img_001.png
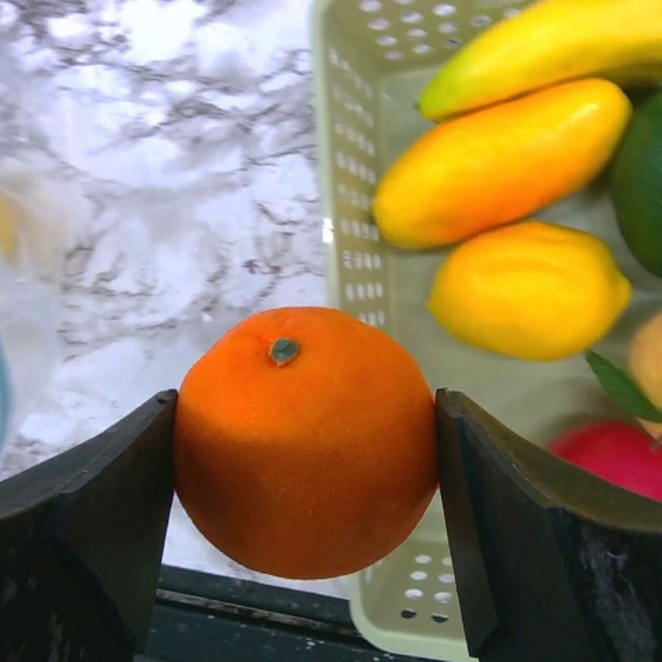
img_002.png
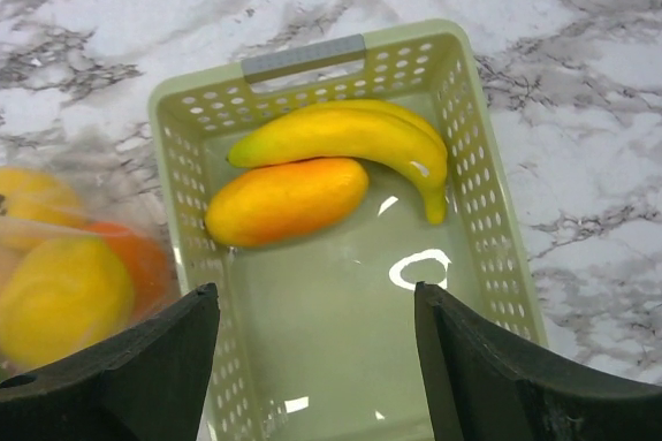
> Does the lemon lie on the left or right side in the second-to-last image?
right
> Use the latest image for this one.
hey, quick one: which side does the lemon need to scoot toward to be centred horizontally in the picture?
right
